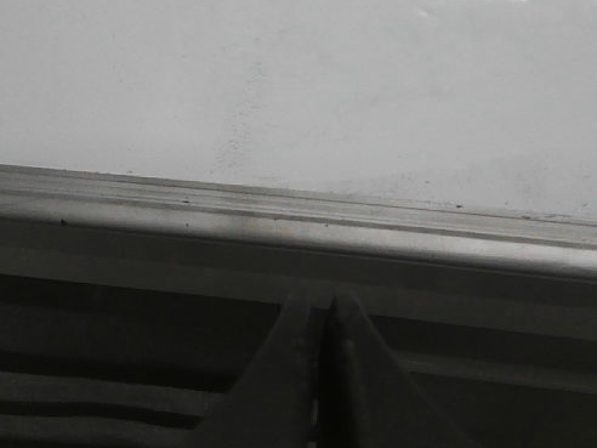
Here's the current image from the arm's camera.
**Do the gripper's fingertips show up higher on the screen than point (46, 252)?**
no

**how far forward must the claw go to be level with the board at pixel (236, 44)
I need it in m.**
0.122 m

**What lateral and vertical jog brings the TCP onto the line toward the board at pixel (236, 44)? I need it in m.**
left by 0.029 m, up by 0.037 m

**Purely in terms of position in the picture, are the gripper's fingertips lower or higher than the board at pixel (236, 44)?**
lower

